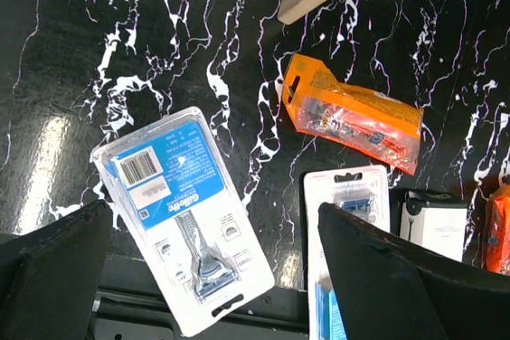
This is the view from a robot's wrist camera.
**Question:** Should I advise someone starting from the blister card located at [163, 173] to search to the left in the image for the orange pouch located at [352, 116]?
**Answer:** no

**Question:** If x were measured rightward from the left edge, which of the orange pouch and the image centre would have the higher x, the object or the centre?
**Answer:** the object

